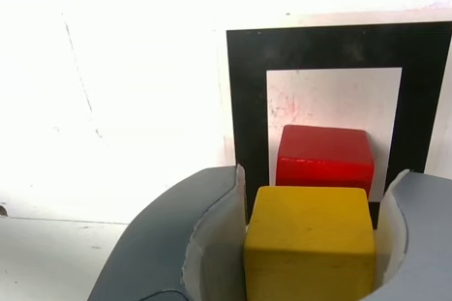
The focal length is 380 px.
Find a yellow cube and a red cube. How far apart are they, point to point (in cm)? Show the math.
Yellow cube: pixel (310, 249), depth ≈ 11.6 cm
Red cube: pixel (323, 157), depth ≈ 15.8 cm
Difference in the image plane ≈ 3.6 cm
Depth difference = 15.8 − 11.6 = 4.2 cm
Straight-line distance = √(difference in the image plane² + depth difference²) = √(3.6² + 4.2²) = 5.5 cm
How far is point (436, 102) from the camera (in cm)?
17.3
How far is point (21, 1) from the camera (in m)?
0.180
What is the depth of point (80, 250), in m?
0.259
